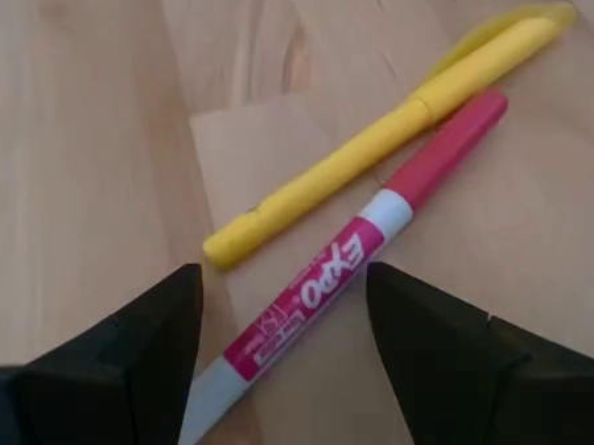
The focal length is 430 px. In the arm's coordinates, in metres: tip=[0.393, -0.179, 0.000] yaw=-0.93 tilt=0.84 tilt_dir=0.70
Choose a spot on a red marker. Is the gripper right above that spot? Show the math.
Red marker: pixel (322, 281)
Spot straight below the gripper: (288, 285)
Gap right in the image ~ 0.008 m
Gap up in the image ~ 0.000 m
Image right, in the arm's axes = (cos(yaw), sin(yaw)) = (cos(-0.93), sin(-0.93)) = (0.598, -0.802)
Image up, in the arm's axes = (-sin(yaw), cos(yaw)) = (0.802, 0.598)
Move = gap right * image right + gap up * image up = 0.008 * (0.598, -0.802) + 0.000 * (0.802, 0.598) = (0.005, -0.006) m
Target = tip + move = (0.393, -0.179) + (0.005, -0.006) = (0.398, -0.185) m
Distance to move = sqrt(0.005**2 + (-0.006)**2) = 0.008 m
Lined up (within 0.02 m)? 0.008 < 0.02, so yes
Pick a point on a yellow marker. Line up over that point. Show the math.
Yellow marker: pixel (391, 127)
Spot straight below the gripper: (288, 285)
Gap right in the image ~ 0.031 m
Gap up in the image ~ 0.045 m
Image right, in the arm's axes = (cos(yaw), sin(yaw)) = (cos(-0.93), sin(-0.93)) = (0.598, -0.802)
Image up, in the arm's axes = (-sin(yaw), cos(yaw)) = (0.802, 0.598)
Move = gap right * image right + gap up * image up = 0.031 * (0.598, -0.802) + 0.045 * (0.802, 0.598) = (0.055, 0.002) m
Target = tip + move = (0.393, -0.179) + (0.055, 0.002) = (0.448, -0.177) m
Distance to move = sqrt(0.055**2 + 0.002**2) = 0.055 m
Already lined up (within 0.02 m)? 0.055 >= 0.02, so no
